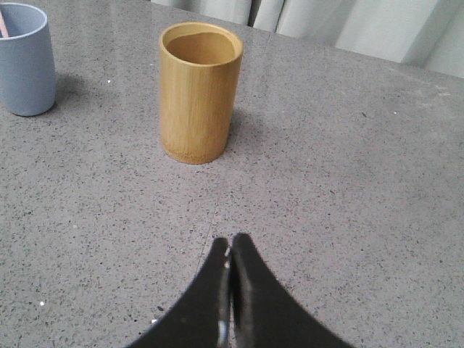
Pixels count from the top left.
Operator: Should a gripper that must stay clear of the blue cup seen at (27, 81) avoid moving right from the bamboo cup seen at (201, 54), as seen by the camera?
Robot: no
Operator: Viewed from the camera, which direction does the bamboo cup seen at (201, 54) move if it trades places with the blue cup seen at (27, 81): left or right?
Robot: left
